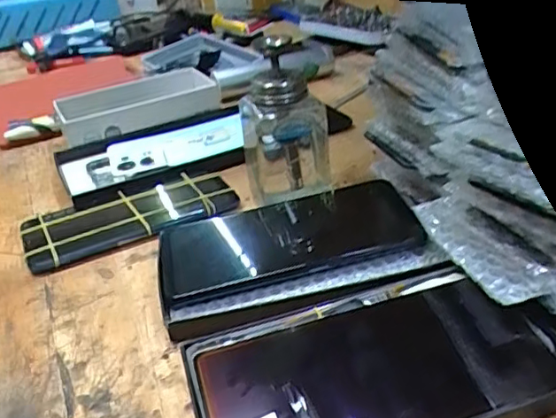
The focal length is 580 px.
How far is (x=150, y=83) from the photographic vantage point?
55.4 cm

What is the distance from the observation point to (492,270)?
0.28 meters

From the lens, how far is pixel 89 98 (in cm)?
55.5

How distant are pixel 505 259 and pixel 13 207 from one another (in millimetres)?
388

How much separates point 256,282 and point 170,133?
0.24 m

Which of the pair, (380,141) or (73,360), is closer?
(73,360)

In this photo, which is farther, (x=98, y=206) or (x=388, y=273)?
(x=98, y=206)

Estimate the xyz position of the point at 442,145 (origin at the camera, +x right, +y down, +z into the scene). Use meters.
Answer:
(0.084, -0.032, 0.295)

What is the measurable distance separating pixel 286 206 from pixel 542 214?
185 mm

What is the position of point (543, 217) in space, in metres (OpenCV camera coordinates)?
(0.121, 0.004, 0.264)

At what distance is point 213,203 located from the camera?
17.01 inches

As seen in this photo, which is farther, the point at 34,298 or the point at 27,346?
the point at 34,298

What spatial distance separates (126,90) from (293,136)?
0.23 metres

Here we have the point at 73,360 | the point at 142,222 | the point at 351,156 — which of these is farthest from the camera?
the point at 351,156

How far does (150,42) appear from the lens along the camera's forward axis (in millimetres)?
757

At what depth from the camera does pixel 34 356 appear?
1.065 ft

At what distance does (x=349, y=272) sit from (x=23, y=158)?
0.39 meters

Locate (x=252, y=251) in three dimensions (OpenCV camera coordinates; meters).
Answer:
(-0.019, 0.032, 0.431)

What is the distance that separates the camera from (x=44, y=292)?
37.8 cm

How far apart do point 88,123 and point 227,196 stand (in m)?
0.17

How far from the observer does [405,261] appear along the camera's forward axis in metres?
0.34

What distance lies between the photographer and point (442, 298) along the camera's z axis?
33.3 cm

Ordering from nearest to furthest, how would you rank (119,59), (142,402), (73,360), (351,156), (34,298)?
1. (142,402)
2. (73,360)
3. (34,298)
4. (351,156)
5. (119,59)
